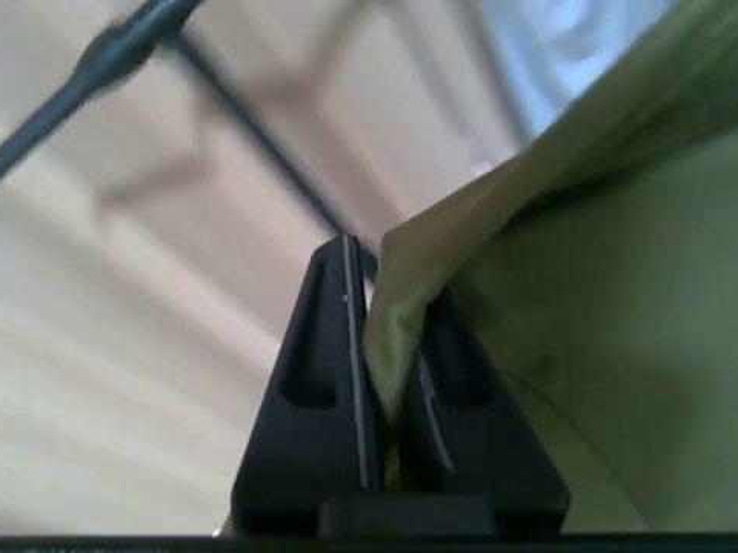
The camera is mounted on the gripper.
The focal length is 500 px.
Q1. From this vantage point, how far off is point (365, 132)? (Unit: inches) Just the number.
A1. 26.0

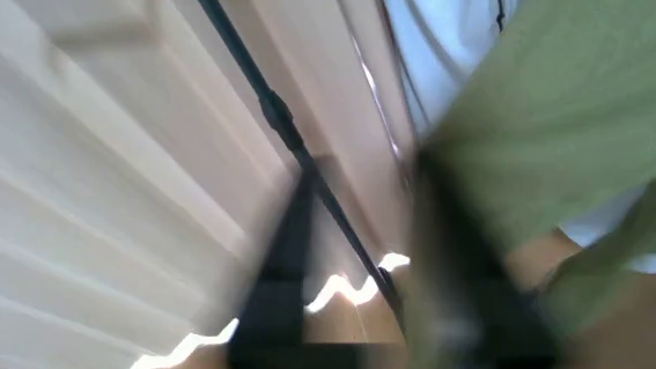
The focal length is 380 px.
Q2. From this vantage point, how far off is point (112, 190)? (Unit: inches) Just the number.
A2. 30.1

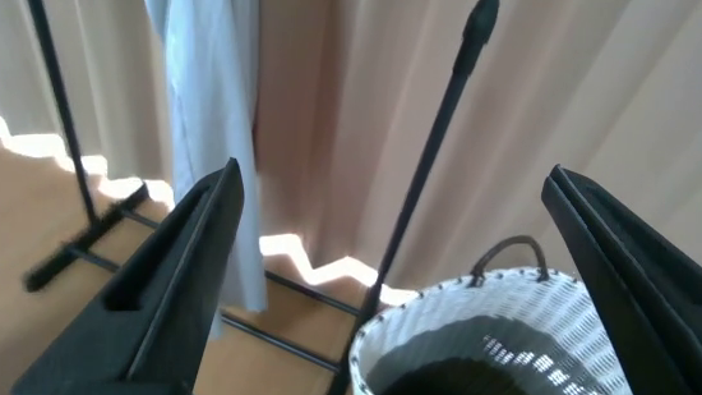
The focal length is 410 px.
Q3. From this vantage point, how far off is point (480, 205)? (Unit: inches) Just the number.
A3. 35.5

